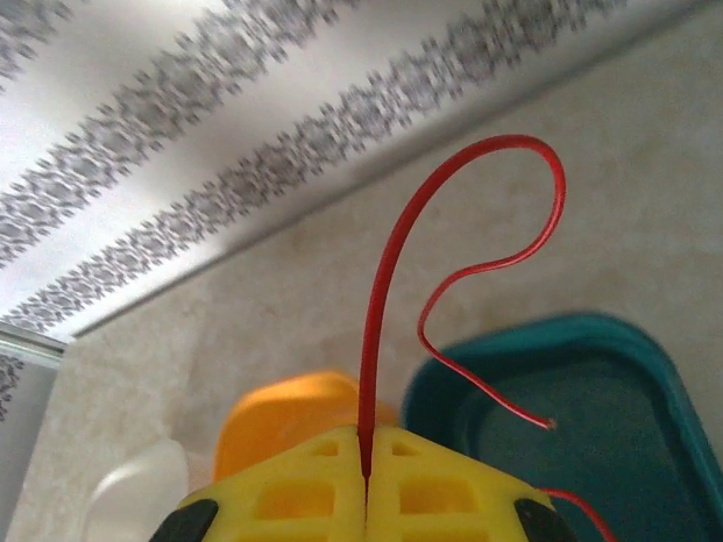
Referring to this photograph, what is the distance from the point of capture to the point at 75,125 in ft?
1.544

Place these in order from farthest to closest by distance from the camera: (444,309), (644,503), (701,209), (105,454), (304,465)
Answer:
1. (105,454)
2. (444,309)
3. (701,209)
4. (644,503)
5. (304,465)

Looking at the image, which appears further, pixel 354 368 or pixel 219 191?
pixel 219 191

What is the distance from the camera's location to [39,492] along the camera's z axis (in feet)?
2.140

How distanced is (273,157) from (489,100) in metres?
0.242

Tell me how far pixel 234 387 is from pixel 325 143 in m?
0.293

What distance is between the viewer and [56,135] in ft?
1.574

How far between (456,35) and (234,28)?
0.199m

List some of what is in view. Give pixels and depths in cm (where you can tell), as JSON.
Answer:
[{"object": "teal tray", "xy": [638, 343], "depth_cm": 25.5}, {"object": "separate thin red cable", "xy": [382, 285]}]

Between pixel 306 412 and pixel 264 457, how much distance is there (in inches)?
2.23

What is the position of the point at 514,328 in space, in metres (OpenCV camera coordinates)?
(0.097, 0.037, 0.292)

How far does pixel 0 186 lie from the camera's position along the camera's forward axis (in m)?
0.531

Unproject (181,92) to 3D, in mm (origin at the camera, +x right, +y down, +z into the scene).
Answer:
(-177, -175, 449)

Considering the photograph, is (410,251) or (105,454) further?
(105,454)

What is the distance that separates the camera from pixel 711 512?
0.783 feet

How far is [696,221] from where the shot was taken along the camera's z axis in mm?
321

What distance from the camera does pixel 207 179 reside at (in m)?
0.543

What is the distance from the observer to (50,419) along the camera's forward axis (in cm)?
73.0
